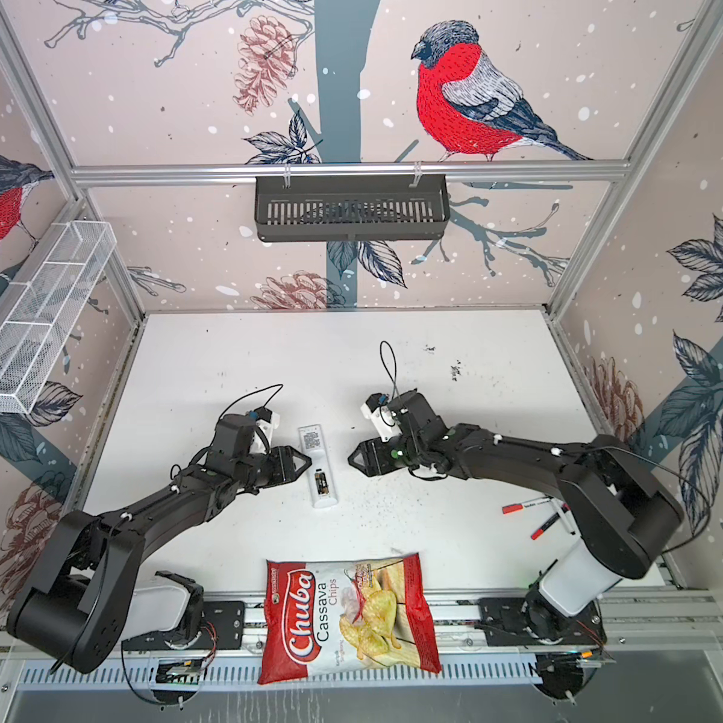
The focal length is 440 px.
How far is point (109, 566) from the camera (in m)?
0.433
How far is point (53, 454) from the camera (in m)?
0.925
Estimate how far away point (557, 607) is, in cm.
62.9
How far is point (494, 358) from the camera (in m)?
1.130
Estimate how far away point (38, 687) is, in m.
0.703
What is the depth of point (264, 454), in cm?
80.4
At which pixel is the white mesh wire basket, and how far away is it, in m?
(8, 375), 0.720 m
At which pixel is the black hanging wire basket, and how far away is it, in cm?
(288, 212), 97.0 cm
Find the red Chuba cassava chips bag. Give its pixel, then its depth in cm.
(328, 617), 71.3 cm
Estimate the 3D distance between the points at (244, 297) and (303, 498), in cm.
61.9
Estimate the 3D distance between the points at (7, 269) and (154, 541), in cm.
61.1
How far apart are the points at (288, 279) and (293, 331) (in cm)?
14.8
